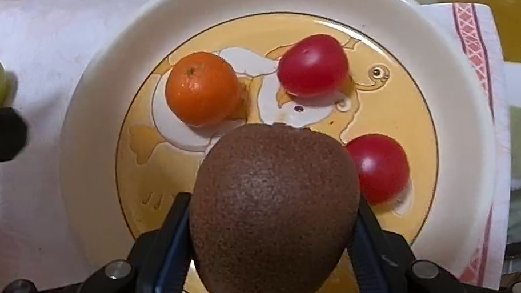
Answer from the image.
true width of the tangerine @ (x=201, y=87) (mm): 34
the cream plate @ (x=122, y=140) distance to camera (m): 0.175
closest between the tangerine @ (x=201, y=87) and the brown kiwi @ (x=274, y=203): brown kiwi
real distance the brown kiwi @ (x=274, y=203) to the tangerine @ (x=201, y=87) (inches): 3.1
